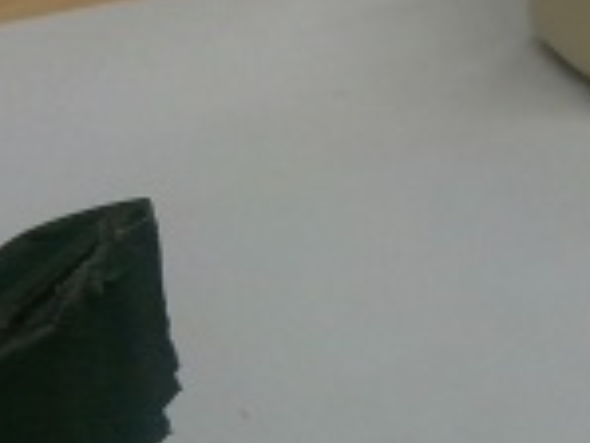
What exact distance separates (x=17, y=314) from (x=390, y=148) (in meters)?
0.218

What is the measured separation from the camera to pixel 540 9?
11.89 inches

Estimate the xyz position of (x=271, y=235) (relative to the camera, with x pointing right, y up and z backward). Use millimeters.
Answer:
(-6, -4, -259)

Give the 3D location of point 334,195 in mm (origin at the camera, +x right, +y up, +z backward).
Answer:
(13, 8, -269)

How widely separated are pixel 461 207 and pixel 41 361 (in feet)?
0.635

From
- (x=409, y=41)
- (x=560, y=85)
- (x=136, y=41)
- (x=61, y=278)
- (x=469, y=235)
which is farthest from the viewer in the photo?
(x=136, y=41)

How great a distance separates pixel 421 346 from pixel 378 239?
0.145 feet

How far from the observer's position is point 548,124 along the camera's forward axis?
0.282m

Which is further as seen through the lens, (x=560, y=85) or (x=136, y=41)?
(x=136, y=41)

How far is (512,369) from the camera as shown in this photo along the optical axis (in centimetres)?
20.5

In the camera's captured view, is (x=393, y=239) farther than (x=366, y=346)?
Yes

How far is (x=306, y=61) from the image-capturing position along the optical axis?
338mm

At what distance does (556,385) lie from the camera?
0.198 metres

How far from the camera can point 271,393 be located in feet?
0.701

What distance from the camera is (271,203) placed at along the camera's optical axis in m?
0.272

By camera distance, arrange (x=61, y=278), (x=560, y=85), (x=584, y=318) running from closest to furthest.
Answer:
(x=61, y=278) < (x=584, y=318) < (x=560, y=85)

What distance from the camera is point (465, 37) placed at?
13.26 inches

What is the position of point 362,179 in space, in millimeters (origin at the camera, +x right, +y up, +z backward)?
(22, 13, -274)

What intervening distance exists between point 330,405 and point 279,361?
0.065 ft

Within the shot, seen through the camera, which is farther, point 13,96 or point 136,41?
point 136,41

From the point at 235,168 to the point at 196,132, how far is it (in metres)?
0.027

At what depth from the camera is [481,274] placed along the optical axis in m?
0.232

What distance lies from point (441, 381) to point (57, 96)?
19.7 centimetres
